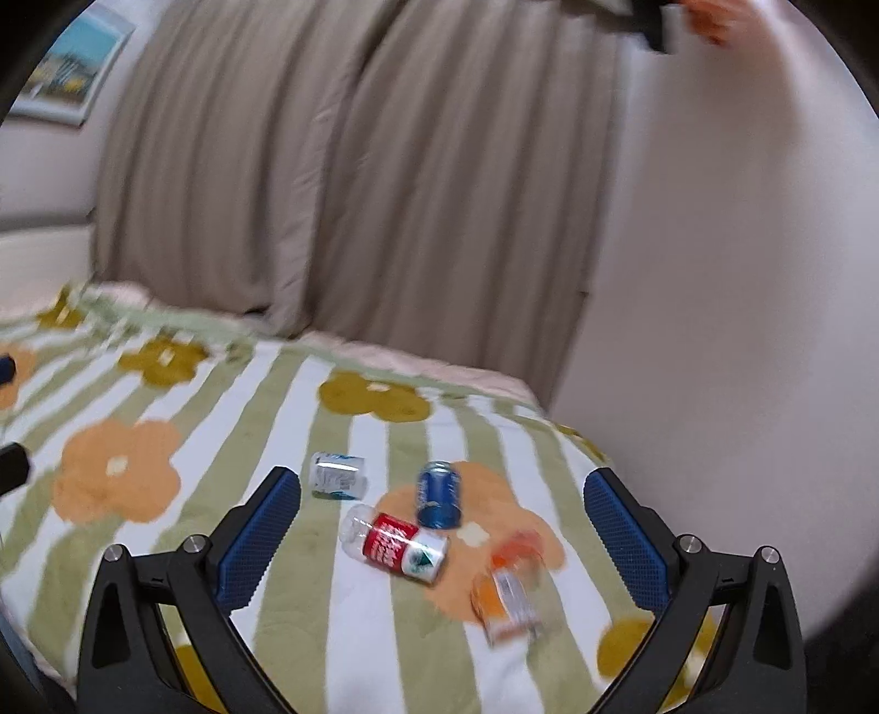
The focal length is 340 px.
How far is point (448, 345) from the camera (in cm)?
119.9
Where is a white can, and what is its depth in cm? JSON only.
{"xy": [337, 475], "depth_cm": 43.9}
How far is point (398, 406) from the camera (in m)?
0.68
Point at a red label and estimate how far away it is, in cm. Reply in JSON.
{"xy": [396, 545], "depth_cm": 33.8}
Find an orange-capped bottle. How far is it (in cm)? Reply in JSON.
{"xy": [507, 595], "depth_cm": 28.2}
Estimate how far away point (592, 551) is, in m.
0.42
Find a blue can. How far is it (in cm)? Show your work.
Pixel: (438, 496)
Edges: (417, 495), (461, 495)
Size in the image = 461 - 417 = 44 px
True size ≈ 6.1 cm
Distance from the camera = focal length · true size / size in the image = 340 · 6.1 / 44 = 47.1 cm
